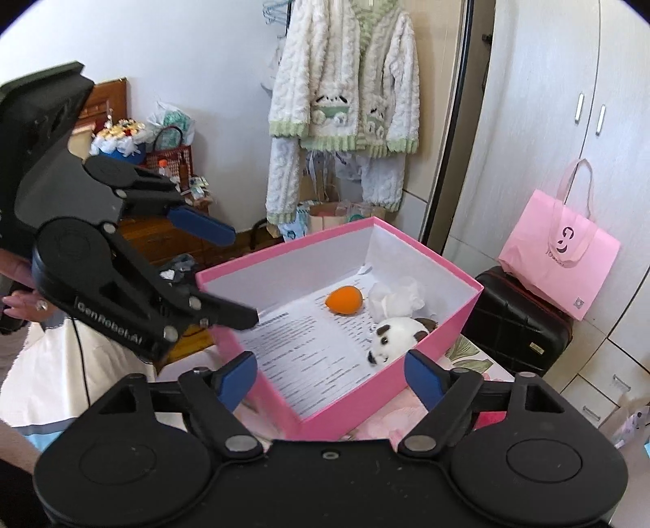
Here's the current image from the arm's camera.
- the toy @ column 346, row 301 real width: 4.8 centimetres
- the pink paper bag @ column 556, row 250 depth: 65.7 centimetres
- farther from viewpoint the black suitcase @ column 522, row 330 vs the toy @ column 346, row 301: The black suitcase
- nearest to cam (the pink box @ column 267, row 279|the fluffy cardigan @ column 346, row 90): The pink box
